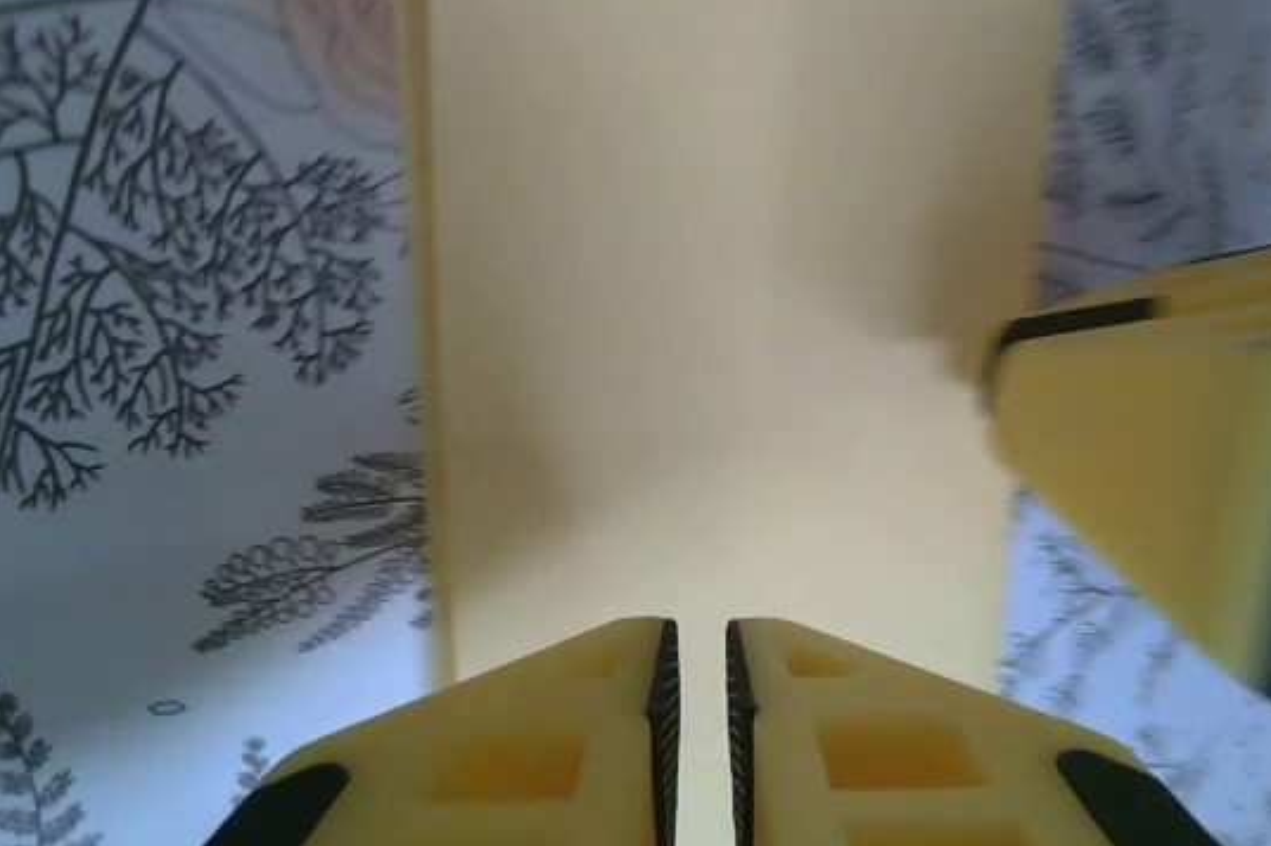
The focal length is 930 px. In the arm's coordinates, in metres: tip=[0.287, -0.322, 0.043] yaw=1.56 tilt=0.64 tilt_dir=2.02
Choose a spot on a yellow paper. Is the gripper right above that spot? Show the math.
Yellow paper: pixel (733, 103)
Spot straight below the gripper: (578, 558)
Error right in the image: about 0.023 m
Error up in the image: about 0.056 m
Image right, in the arm's axes = (cos(yaw), sin(yaw)) = (cos(1.56), sin(1.56)) = (0.011, 1.000)
Image up, in the arm's axes = (-sin(yaw), cos(yaw)) = (-1.000, 0.011)
Move = error right * image right + error up * image up = 0.023 * (0.011, 1.000) + 0.056 * (-1.000, 0.011) = (-0.056, 0.024) m
Target = tip + move = (0.287, -0.322) + (-0.056, 0.024) = (0.231, -0.298) m
Length of the move = sqrt((-0.056)^2 + 0.024^2) = 0.061 m
Lined up (within 0.02 m)? 0.061 >= 0.02, so no
